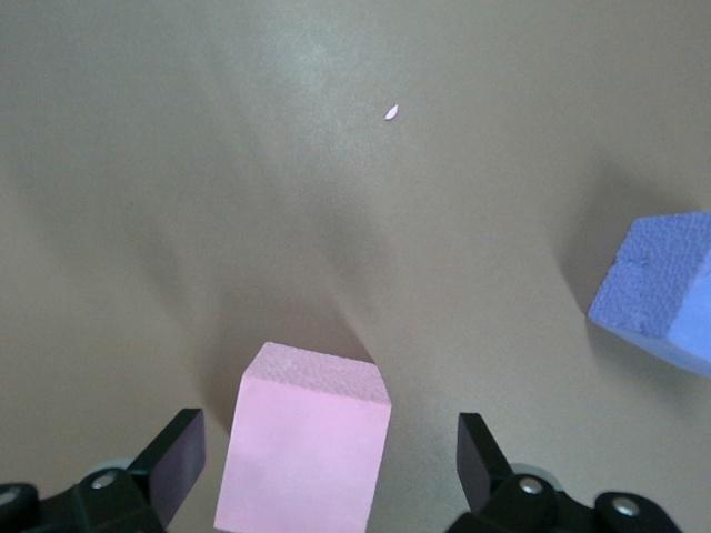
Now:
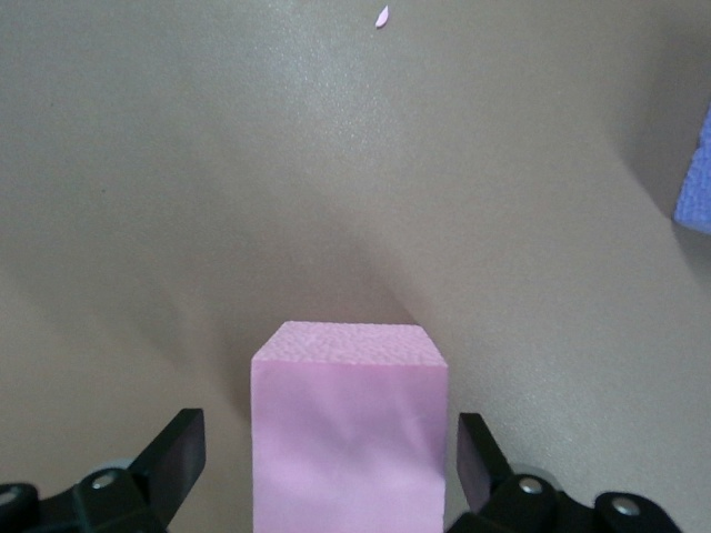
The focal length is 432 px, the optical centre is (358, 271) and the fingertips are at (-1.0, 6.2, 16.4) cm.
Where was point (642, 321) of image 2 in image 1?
[551, 391]
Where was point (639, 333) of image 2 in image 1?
[547, 400]
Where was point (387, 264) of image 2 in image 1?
[358, 310]
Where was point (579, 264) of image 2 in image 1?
[510, 337]
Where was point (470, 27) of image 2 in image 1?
[459, 134]
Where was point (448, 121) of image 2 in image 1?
[428, 205]
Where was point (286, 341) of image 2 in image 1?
[268, 362]
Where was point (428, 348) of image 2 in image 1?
[379, 387]
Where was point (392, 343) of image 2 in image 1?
[352, 378]
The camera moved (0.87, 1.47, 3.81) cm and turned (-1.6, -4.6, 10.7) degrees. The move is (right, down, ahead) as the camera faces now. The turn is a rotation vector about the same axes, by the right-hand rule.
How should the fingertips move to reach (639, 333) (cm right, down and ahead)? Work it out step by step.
In image 1: (547, 400)
Lens distortion: small
Without the rotation = (547, 400) rotated by (1.6, 4.6, -10.7) degrees = (609, 350)
Shift in x = 609 - 639 = -30 px
Pixels from centre = 609 - 358 = 251 px
Depth = (focal length * move right - pixels from centre * move ahead) / shift = (432 * 0.87 - 251 * 3.81) / (-30) = (375.84 - 956.31) / (-30) = -580.47 / (-30) = 19.3 cm
Right of the camera = (x - centre x) * depth / focal length = (639 - 358) * 19.3 / 432 = 12.6 cm
Down from the camera = (y - centre y) * depth / focal length = (333 - 271) * 19.3 / 432 = 2.8 cm
From the fingertips = (right, down, depth) - fingertips = (12.6, 2.8, 19.3) - (-1.0, 6.2, 16.4) = (13.6, -3.4, 2.9) cm
Between the fingers? no
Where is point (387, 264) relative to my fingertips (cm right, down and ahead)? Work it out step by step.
In image 1: (358, 310)
Lens distortion: small
Without the rotation = (358, 310) rotated by (1.6, 4.6, -10.7) degrees = (399, 294)
Shift in y = 294 - 264 = 30 px
Pixels from centre = 294 - 271 = 23 px
Depth = (focal length * move down - pixels from centre * move ahead) / shift = (432 * 1.47 - 23 * 3.81) / 30 = (635.04 - 87.63) / 30 = 547.41 / 30 = 18.2 cm
Right of the camera = (x - centre x) * depth / focal length = (387 - 358) * 18.2 / 432 = 1.2 cm
Down from the camera = (y - centre y) * depth / focal length = (264 - 271) * 18.2 / 432 = -0.3 cm
From the fingertips = (right, down, depth) - fingertips = (1.2, -0.3, 18.2) - (-1.0, 6.2, 16.4) = (2.2, -6.5, 1.8) cm
Between the fingers? no
